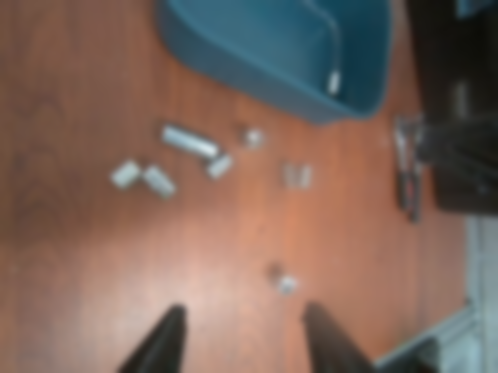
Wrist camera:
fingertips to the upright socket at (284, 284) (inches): 5.9
